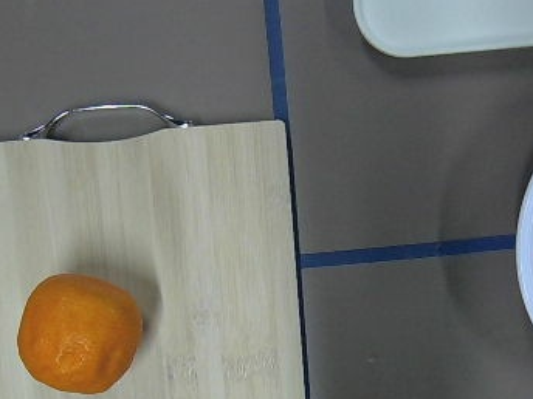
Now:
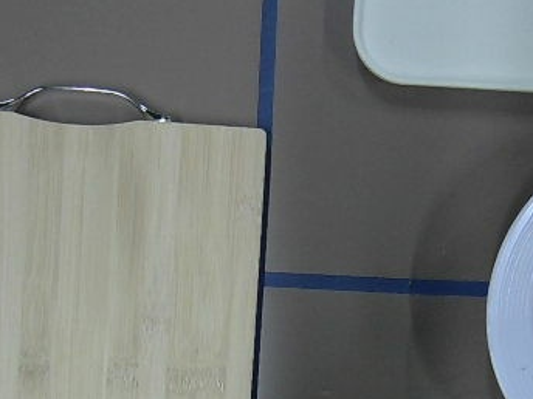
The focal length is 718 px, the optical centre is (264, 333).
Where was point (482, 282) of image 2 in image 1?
[506, 235]
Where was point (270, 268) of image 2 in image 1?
[304, 250]
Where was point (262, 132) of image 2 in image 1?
[280, 123]
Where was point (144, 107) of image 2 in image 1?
[167, 116]
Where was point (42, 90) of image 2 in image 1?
[68, 113]
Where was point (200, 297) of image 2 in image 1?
[244, 288]
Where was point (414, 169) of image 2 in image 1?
[429, 136]
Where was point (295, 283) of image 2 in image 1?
[330, 261]
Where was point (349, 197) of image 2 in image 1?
[370, 172]
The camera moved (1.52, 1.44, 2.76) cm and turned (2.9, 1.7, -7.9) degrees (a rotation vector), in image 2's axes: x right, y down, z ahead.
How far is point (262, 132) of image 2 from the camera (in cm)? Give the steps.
In image 1: (280, 123)
Lens distortion: small
Without the rotation = (280, 123) rotated by (-2.9, -1.7, 7.9) degrees = (285, 165)
Disparity in y = 165 - 132 = 33 px
Pixels from centre = 165 - 333 = -168 px
Depth = (focal length · move down - pixels from centre · move ahead) / disparity = (718 · 1.44 - (-168) · 2.76) / 33 = (1033.92 - (-463.68)) / 33 = 1497.6 / 33 = 45.4 cm
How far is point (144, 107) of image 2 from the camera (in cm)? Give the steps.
In image 1: (167, 116)
Lens distortion: small
Without the rotation = (167, 116) rotated by (-2.9, -1.7, 7.9) degrees = (175, 142)
Disparity in y = 142 - 107 = 35 px
Pixels from centre = 142 - 333 = -191 px
Depth = (focal length · move down - pixels from centre · move ahead) / disparity = (718 · 1.44 - (-191) · 2.76) / 35 = (1033.92 - (-527.16)) / 35 = 1561.08 / 35 = 44.6 cm
